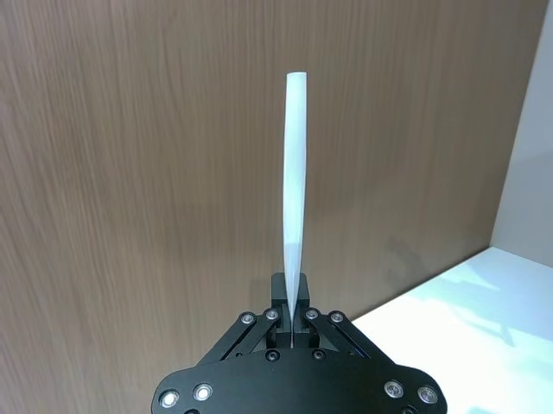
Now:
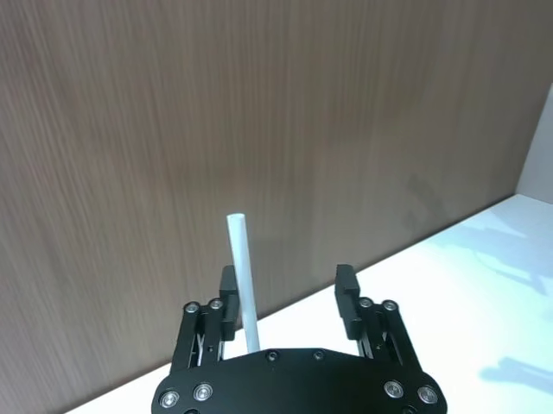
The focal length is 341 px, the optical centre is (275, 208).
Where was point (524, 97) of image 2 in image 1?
[488, 164]
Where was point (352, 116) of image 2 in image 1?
[334, 192]
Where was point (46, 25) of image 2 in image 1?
[96, 144]
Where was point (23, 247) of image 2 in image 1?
[59, 313]
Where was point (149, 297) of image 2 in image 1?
[159, 352]
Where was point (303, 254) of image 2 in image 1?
hidden
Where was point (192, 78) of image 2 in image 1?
[203, 172]
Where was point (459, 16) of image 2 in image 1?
[423, 107]
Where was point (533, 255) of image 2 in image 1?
[504, 307]
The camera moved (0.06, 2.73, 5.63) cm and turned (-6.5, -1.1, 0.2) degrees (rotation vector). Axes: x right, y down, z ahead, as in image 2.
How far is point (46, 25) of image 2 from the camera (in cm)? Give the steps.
Match in image 1: (96, 144)
Lens distortion: small
Without the rotation = (96, 144) rotated by (6.5, 1.1, -0.2) degrees = (99, 104)
Parallax in y = 104 - 25 = 79 px
Pixels from centre = 104 - 208 = -104 px
Depth = (focal length × move down - pixels from centre × move ahead) / parallax = (341 × 2.73 - (-104) × 5.63) / 79 = (930.93 - (-585.52)) / 79 = 1516.45 / 79 = 19.2 cm
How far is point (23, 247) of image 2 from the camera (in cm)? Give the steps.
Match in image 1: (59, 313)
Lens distortion: small
Without the rotation = (59, 313) rotated by (6.5, 1.1, -0.2) degrees = (74, 272)
Parallax in x = 74 - 23 = 51 px
Pixels from centre = 74 - 275 = -201 px
Depth = (focal length × move right - pixels from centre × move ahead) / parallax = (341 × 0.06 - (-201) × 5.63) / 51 = (20.46 - (-1131.63)) / 51 = 1152.09 / 51 = 22.6 cm
